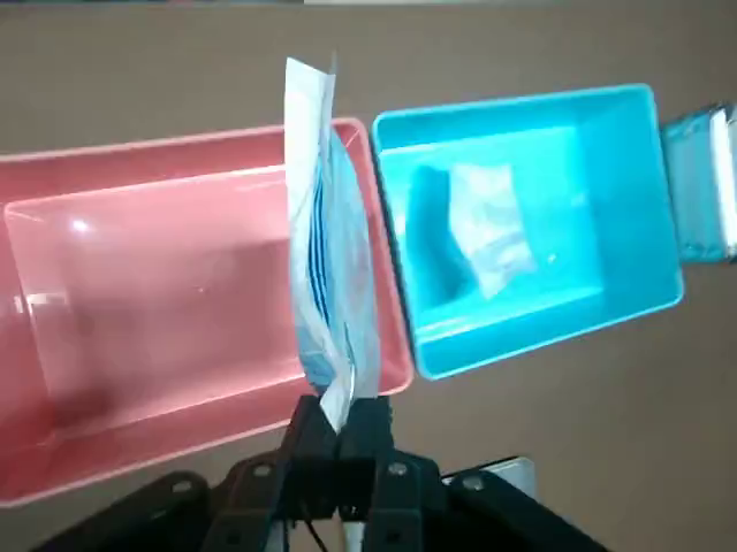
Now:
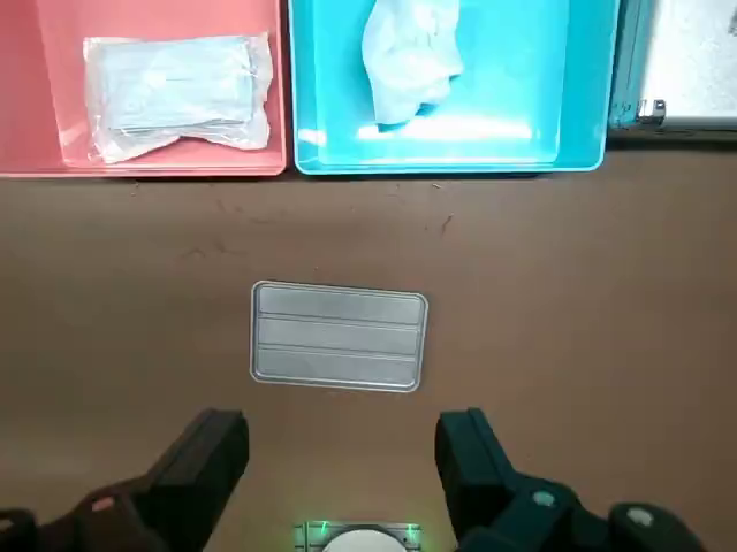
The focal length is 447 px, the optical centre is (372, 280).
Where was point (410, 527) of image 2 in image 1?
out of view
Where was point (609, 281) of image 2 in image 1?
[666, 385]
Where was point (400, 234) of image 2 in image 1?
[487, 399]
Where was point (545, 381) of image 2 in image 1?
[642, 501]
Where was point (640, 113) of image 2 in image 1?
[730, 251]
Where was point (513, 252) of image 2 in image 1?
[588, 385]
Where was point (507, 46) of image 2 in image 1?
[544, 198]
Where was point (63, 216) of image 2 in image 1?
[58, 510]
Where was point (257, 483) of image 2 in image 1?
out of view
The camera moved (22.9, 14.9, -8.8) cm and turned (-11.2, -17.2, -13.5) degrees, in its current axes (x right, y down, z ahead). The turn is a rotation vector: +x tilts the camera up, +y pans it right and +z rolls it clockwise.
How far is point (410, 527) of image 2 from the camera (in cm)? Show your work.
Same point in image 1: out of view, so can't triangulate
Estimated depth ≈ 68.6 cm
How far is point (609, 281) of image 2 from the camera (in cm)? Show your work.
Same point in image 1: (666, 385)
Lens distortion: small
With the camera's turn undone = (666, 385) rotated by (11.2, 17.2, 13.5) degrees = (854, 411)
Parallax in x = 854 − 609 = 245 px
Pixels from centre = 854 − 372 = 482 px
Depth = (focal length × move right − pixels from centre × move ahead) / parallax = (447 × 22.9 − 482 × (-8.8)) / 245 = (10236.3 − (-4241.6)) / 245 = 14477.9 / 245 = 59.1 cm
